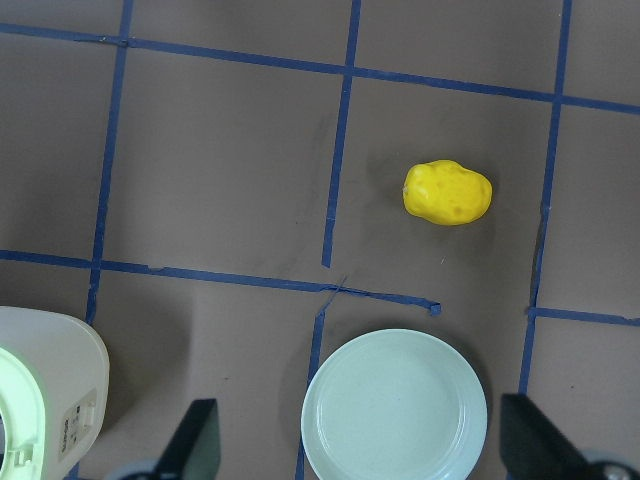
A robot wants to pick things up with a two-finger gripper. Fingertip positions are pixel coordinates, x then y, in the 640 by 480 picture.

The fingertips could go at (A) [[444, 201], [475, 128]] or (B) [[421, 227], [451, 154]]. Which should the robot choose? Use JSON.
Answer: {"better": "B", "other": "finger_hits_object"}

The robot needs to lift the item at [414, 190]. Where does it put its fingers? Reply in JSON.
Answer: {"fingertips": [[427, 231], [459, 156]]}

